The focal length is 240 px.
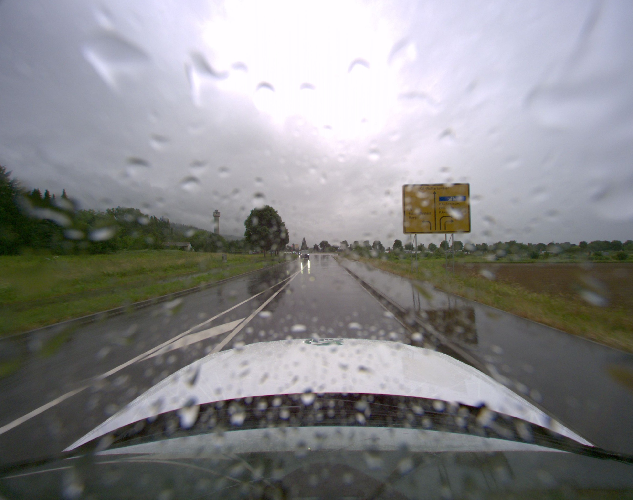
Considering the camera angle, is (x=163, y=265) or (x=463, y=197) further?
(x=163, y=265)

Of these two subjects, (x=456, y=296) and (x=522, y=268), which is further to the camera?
(x=522, y=268)

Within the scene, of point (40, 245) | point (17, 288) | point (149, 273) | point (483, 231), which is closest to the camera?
point (17, 288)

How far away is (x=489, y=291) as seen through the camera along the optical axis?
683cm

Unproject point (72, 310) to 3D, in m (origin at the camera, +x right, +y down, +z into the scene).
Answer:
(-6.59, 1.62, 6.28)

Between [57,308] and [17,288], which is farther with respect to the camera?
[17,288]

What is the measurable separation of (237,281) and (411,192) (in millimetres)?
12492

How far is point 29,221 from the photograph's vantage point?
50049mm

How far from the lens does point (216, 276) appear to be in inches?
567

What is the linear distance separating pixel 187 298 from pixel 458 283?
11.0 meters

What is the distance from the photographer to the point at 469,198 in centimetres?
1273

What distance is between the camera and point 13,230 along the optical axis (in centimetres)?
4370

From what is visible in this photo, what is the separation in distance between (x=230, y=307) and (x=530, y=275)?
5207 centimetres

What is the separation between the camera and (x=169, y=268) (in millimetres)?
17909

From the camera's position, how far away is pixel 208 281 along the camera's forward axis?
41.2 ft

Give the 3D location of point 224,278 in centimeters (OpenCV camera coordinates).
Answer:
(-580, 175, 1420)

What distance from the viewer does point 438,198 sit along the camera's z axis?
12843 millimetres

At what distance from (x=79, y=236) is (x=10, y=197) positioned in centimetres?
1323

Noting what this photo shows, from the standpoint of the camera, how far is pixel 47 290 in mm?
9372

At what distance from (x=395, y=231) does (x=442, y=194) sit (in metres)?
3.13

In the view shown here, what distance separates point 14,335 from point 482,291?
10627 millimetres

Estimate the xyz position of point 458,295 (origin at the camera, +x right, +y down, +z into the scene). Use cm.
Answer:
(386, 129, 667)

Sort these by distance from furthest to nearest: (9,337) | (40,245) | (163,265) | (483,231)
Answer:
(40,245) > (163,265) > (483,231) > (9,337)
